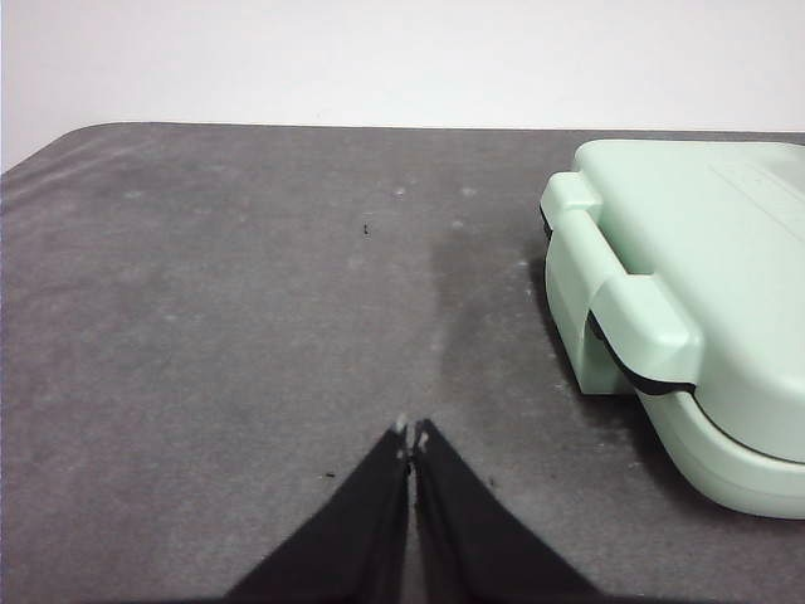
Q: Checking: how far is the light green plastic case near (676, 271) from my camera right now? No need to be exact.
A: 25 cm.
